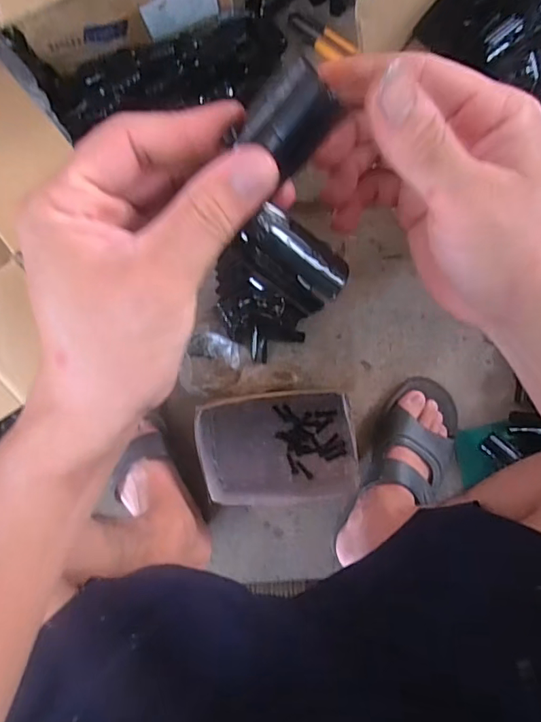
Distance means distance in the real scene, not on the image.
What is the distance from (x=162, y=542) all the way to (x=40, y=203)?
1.497 ft

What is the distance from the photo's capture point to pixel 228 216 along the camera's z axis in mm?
192

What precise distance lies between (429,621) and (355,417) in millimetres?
334

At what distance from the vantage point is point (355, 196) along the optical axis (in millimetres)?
255

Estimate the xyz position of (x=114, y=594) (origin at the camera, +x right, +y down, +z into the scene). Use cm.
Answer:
(-11.6, 17.3, 36.4)

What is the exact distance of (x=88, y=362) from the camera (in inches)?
7.53

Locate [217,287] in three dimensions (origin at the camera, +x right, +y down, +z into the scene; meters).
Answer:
(-0.070, -0.097, 0.650)

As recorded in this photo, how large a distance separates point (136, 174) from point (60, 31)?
583 mm

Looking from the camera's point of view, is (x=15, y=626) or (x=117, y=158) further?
(x=15, y=626)

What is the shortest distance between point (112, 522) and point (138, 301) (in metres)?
0.371

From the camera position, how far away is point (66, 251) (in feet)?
0.612

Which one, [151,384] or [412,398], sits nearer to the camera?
[151,384]

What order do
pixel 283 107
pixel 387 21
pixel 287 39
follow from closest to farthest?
pixel 283 107 < pixel 387 21 < pixel 287 39

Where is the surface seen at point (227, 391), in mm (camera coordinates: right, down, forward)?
(-60, 43, 684)

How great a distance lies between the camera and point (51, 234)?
0.614ft

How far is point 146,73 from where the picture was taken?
0.668 m

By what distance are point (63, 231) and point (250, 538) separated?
0.610m

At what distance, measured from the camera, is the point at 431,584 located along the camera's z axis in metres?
0.414

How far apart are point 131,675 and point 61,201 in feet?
1.078

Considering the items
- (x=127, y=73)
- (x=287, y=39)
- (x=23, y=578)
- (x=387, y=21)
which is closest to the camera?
(x=23, y=578)

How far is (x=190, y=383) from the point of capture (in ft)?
2.267

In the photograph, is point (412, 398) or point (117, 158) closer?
point (117, 158)

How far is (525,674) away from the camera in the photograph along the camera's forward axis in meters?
0.351
